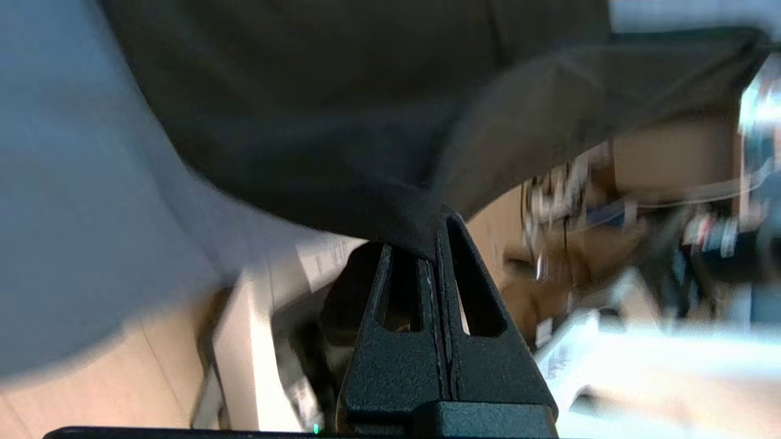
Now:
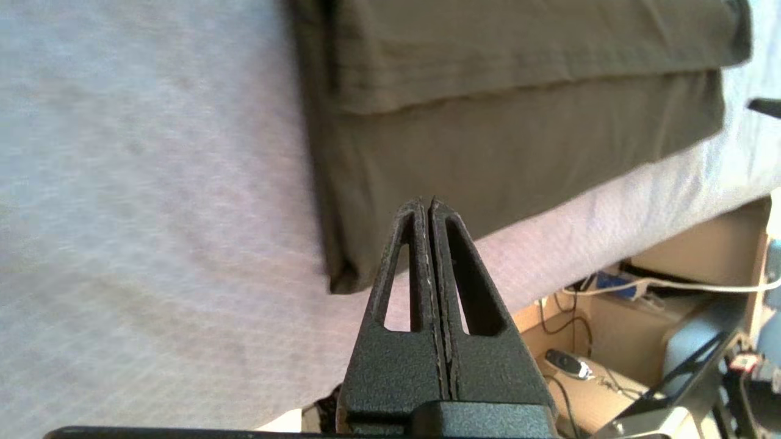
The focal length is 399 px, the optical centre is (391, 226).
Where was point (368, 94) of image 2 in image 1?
out of view
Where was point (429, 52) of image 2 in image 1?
out of view
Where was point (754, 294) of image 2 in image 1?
[737, 197]
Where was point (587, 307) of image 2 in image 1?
[580, 242]
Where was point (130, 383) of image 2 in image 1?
out of view
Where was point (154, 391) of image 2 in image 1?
out of view
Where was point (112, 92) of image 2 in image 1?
out of view
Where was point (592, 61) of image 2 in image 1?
out of view
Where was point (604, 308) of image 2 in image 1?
[597, 239]
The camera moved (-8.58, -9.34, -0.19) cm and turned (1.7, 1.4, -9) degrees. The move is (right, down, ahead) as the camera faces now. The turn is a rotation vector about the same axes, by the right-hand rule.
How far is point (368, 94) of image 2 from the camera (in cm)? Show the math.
In image 1: out of view, so can't triangulate
Depth ≈ 19.1 cm
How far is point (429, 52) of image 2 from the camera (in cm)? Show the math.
In image 1: out of view, so can't triangulate
Depth ≈ 21.1 cm
